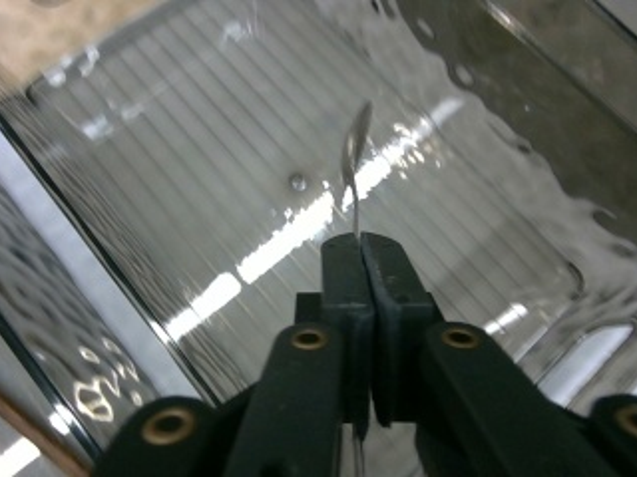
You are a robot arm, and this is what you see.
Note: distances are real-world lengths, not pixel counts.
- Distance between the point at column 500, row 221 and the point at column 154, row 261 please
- 165 mm
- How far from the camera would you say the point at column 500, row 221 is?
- 209 mm
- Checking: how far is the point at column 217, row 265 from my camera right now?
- 197 mm
